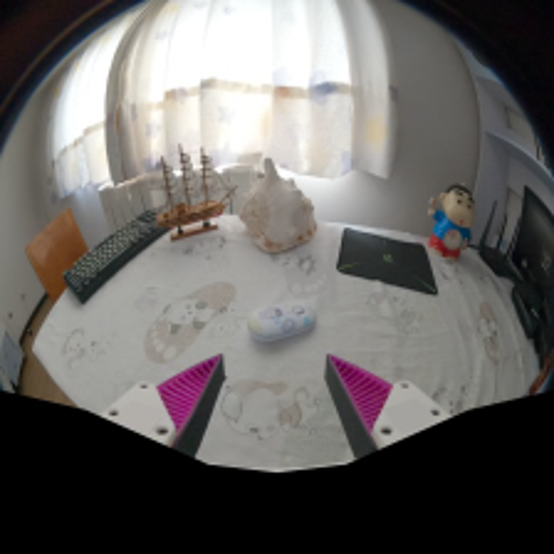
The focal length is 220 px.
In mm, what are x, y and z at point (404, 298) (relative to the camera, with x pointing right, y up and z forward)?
(253, -43, 377)

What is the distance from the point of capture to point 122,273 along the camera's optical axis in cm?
40.3

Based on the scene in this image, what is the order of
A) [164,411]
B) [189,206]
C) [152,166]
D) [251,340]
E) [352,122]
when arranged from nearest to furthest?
1. [164,411]
2. [251,340]
3. [189,206]
4. [352,122]
5. [152,166]

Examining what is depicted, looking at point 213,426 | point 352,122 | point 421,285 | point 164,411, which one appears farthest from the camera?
point 352,122

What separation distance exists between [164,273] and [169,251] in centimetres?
8.7

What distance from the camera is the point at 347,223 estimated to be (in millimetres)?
853

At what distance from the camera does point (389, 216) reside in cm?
79.0

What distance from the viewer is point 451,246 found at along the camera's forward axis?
0.465m

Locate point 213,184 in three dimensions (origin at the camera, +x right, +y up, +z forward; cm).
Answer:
(-15.7, 22.8, 48.7)

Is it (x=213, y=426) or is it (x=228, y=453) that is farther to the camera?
(x=213, y=426)

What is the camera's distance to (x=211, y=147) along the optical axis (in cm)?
61.4

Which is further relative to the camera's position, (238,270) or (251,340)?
(238,270)

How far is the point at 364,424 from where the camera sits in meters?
0.070

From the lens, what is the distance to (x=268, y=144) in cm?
61.8

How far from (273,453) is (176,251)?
45.7 centimetres

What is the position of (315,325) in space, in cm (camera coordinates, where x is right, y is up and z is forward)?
(6.0, -7.7, 33.2)

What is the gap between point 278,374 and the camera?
26.6 cm

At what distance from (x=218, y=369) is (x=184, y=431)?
0.219 ft

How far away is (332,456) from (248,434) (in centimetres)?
10.4

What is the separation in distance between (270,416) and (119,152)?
956mm

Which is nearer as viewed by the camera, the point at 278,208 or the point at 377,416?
the point at 377,416

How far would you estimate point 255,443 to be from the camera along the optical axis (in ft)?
0.625

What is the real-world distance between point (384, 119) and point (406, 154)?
0.634 ft
